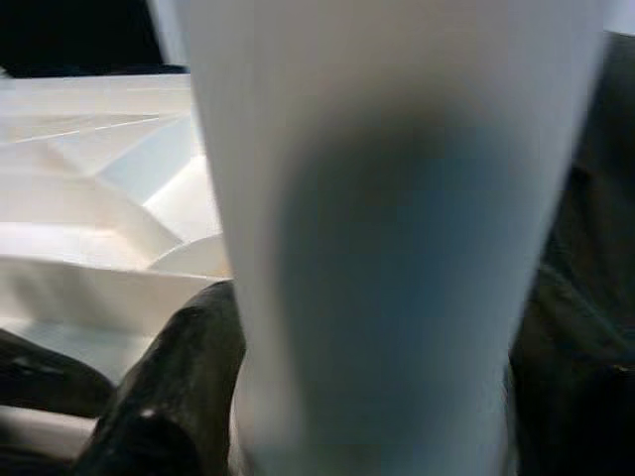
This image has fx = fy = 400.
1. Looking at this photo, what's the depth of pixel (545, 410)? Answer in centimetres.
6.1
2. camera to pixel (200, 318) distance pls
Answer in centimetres.
7.1
3. Distance from camera: which is greater, pixel (244, 457) or pixel (73, 424)?
pixel (73, 424)
4. What's the camera's distance to pixel (63, 361)? Answer in centimetres.
10.9
